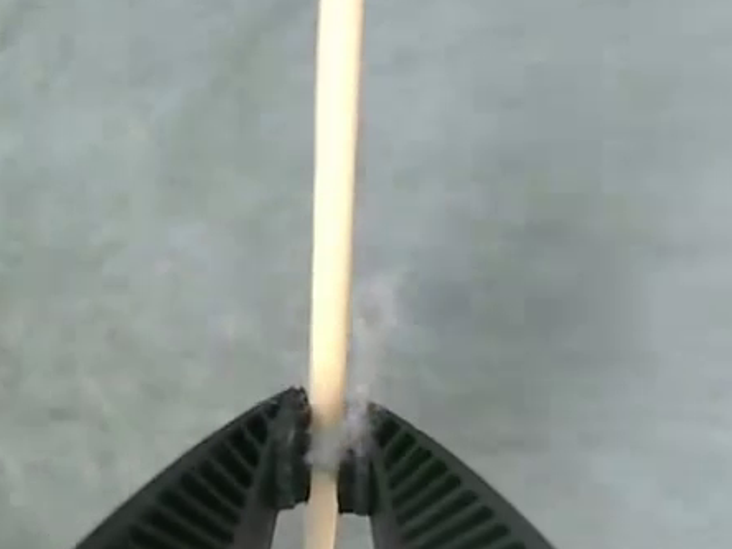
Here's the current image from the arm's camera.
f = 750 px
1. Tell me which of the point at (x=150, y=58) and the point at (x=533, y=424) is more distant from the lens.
the point at (x=533, y=424)
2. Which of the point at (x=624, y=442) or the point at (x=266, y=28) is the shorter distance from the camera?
the point at (x=266, y=28)
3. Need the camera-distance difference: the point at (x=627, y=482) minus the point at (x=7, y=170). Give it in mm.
132 mm
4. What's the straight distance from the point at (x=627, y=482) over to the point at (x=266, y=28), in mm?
274 mm
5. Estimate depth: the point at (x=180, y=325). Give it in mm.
272 mm
